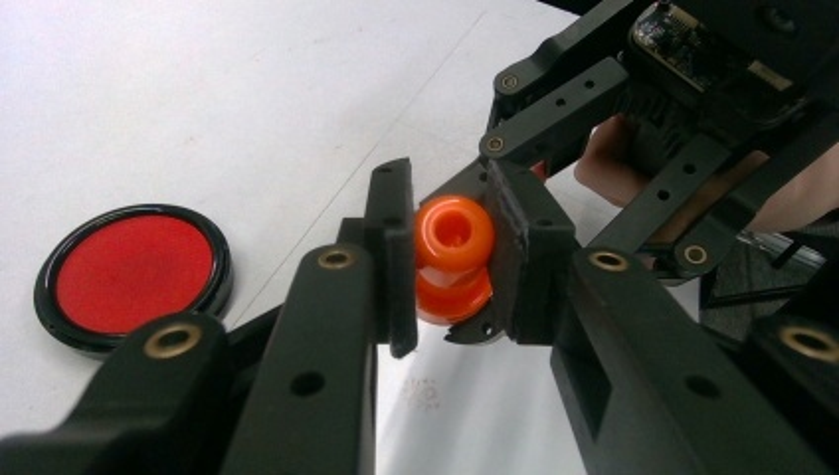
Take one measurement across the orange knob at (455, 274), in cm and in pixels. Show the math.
Physical size ≈ 3.0 cm
Opposite edges: (455, 196), (455, 321)
Apparent size = 321 - 196 = 125 px
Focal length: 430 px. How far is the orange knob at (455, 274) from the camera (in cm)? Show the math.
Depth = focal length * physical size / apparent size = 430 * 3.0 / 125 = 10.3 cm
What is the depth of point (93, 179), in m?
0.207
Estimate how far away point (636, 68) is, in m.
0.128
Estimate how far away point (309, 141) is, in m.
0.249
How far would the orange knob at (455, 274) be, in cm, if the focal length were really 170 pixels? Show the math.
Depth = focal length * physical size / apparent size = 170 * 3.0 / 125 = 4.1 cm
